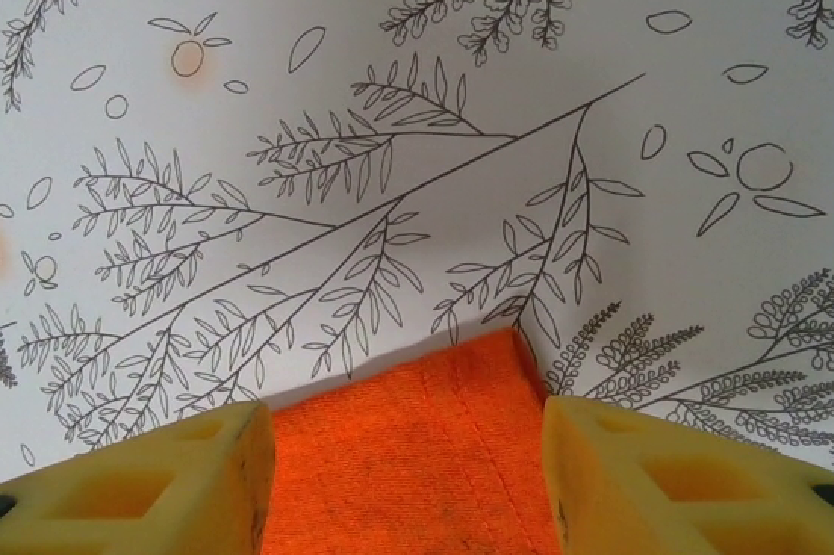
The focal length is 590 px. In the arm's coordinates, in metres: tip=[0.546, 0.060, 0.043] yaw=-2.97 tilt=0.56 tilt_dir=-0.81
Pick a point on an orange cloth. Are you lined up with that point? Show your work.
Orange cloth: pixel (412, 465)
Going straight down, the gripper lands at: (442, 389)
Gap right in the image ≈ -0.007 m
Gap up in the image ≈ -0.016 m
Image right, in the arm's axes = (cos(yaw), sin(yaw)) = (cos(-2.97), sin(-2.97)) = (-0.985, -0.171)
Image up, in the arm's axes = (-sin(yaw), cos(yaw)) = (0.171, -0.985)
Move = gap right × image right + gap up × image up = -0.007 × (-0.985, -0.171) + (-0.016) × (0.171, -0.985) = (0.004, 0.017) m
New position = tip + move = (0.546, 0.060) + (0.004, 0.017) = (0.550, 0.077) m
Distance to move = √(0.004² + 0.017²) = 0.017 m
Lined up (within 0.02 m)? 0.017 < 0.02, so yes
